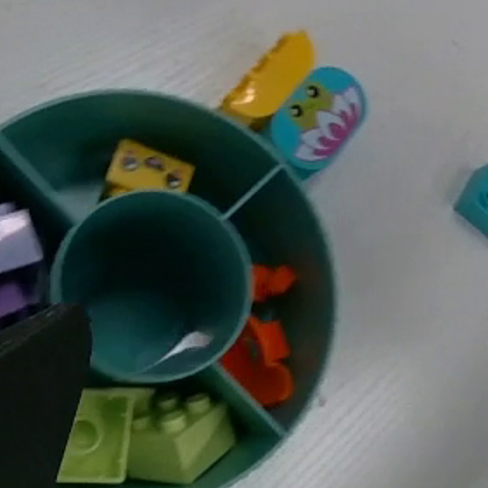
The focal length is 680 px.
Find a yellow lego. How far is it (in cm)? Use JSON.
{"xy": [284, 68], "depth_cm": 34.6}
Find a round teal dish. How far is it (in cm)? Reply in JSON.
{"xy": [0, 173], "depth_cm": 23.9}
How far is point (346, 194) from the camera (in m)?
0.382
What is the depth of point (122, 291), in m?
0.306
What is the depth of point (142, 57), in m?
0.349
